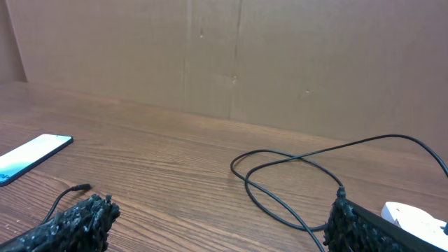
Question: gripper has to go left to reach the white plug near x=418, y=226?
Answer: no

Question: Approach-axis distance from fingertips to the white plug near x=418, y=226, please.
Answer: approx. 12.5 centimeters

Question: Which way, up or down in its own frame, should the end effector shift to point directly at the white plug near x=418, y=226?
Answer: down

